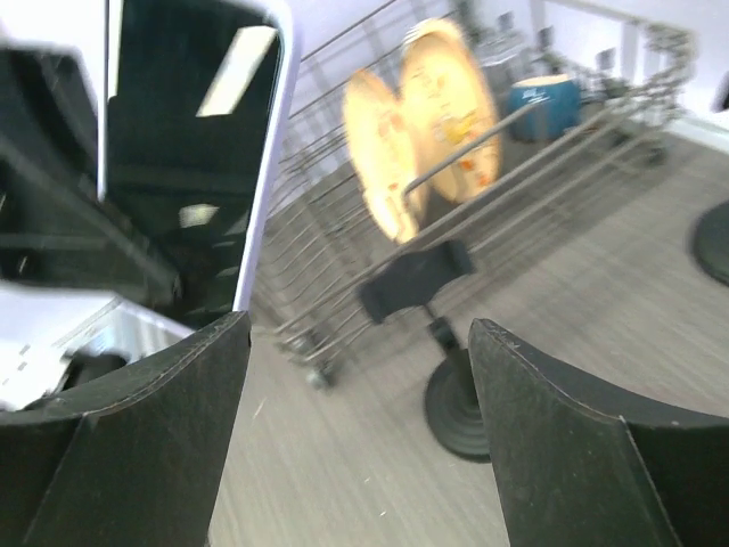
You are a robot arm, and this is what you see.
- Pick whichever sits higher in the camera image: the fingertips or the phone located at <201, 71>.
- the phone located at <201, 71>
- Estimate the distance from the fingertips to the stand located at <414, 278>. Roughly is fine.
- 0.15 m
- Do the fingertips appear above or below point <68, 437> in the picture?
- above
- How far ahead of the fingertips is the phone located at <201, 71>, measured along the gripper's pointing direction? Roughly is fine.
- 0.07 m
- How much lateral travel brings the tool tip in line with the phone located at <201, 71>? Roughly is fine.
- left: 0.06 m
